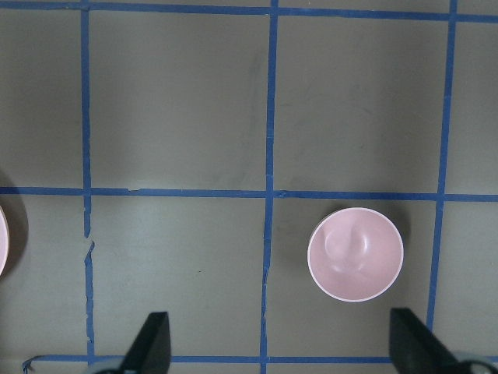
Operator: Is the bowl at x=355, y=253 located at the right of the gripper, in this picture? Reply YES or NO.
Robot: YES.
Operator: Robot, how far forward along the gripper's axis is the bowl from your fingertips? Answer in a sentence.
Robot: The gripper's remaining advance to be level with the bowl is 33.2 centimetres.
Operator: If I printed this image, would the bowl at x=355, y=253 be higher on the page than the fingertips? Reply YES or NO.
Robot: YES.
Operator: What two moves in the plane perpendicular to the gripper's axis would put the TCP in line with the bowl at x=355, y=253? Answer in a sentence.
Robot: The sideways and vertical offset from the gripper's axis to the bowl at x=355, y=253 is 13.0 centimetres to the right and 6.7 centimetres down.
